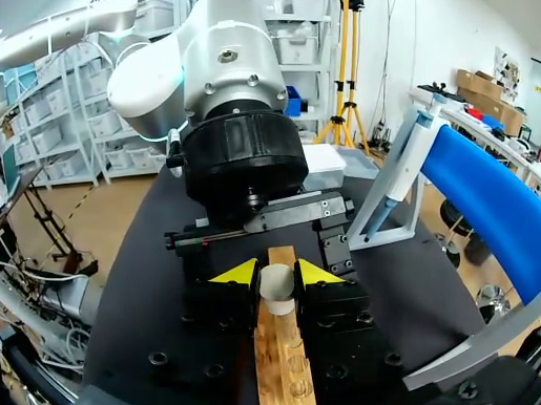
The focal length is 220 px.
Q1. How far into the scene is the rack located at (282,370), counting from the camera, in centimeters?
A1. 17.8

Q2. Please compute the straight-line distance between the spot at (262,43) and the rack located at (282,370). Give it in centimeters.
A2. 31.5

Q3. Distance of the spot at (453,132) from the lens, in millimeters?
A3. 180

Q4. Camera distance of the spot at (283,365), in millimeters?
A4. 182

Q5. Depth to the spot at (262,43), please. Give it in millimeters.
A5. 161

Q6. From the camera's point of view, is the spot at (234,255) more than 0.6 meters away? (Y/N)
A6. N

